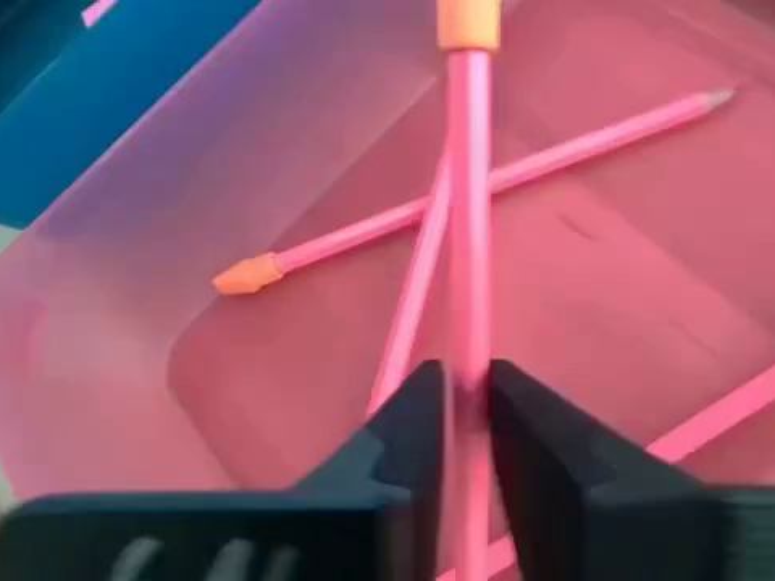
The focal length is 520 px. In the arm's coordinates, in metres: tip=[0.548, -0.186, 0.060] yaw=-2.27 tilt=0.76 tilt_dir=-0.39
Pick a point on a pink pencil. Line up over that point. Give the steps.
Pink pencil: pixel (467, 212)
Spot straight below the gripper: (470, 380)
Offset right in the image ≈ 0.004 m
Offset up in the image ≈ 0.027 m
Image right, in the arm's axes = (cos(yaw), sin(yaw)) = (cos(-2.27), sin(-2.27)) = (-0.644, -0.765)
Image up, in the arm's axes = (-sin(yaw), cos(yaw)) = (0.765, -0.644)
Move = offset right × image right + offset up × image up = 0.004 × (-0.644, -0.765) + 0.027 × (0.765, -0.644) = (0.018, -0.020) m
Target = tip + move = (0.548, -0.186) + (0.018, -0.020) = (0.566, -0.206) m
Distance to move = √(0.018² + (-0.020)²) = 0.027 m
Lined up to begin with (within 0.02 m)? 0.027 ≥ 0.02, so no
